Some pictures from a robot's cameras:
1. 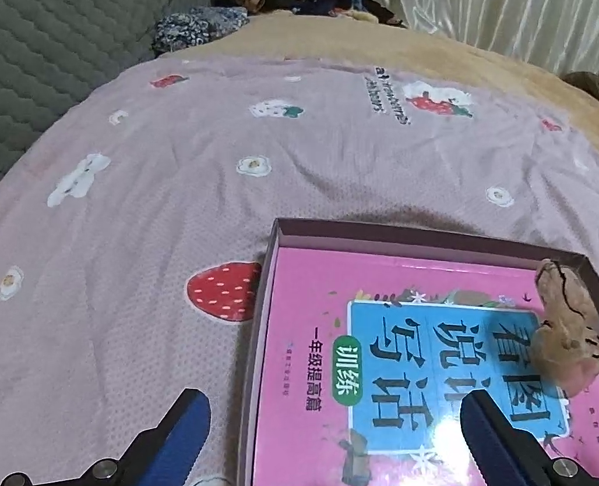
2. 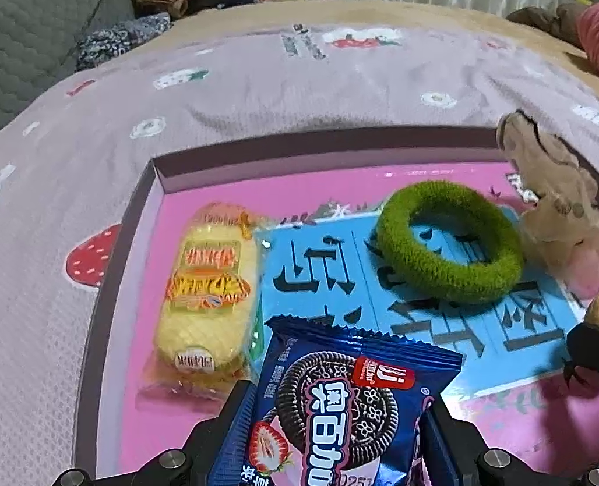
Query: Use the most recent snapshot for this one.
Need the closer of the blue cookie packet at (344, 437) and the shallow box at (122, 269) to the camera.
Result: the blue cookie packet
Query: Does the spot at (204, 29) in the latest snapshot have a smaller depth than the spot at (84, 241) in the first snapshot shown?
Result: no
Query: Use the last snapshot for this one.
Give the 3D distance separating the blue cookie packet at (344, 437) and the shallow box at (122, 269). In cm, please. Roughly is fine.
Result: roughly 14 cm
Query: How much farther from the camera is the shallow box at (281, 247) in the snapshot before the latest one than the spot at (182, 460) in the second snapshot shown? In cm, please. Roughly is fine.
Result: 23 cm
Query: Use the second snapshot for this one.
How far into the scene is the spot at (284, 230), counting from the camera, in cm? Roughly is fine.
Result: roughly 20 cm
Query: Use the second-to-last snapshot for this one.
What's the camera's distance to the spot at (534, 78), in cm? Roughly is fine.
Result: roughly 94 cm
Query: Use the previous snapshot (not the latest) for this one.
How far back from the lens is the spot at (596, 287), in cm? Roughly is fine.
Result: roughly 25 cm
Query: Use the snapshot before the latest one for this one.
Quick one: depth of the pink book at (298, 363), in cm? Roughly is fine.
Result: roughly 23 cm
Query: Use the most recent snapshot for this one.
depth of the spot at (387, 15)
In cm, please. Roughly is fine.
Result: roughly 80 cm
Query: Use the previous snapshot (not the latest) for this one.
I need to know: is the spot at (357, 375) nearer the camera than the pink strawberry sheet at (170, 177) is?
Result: yes
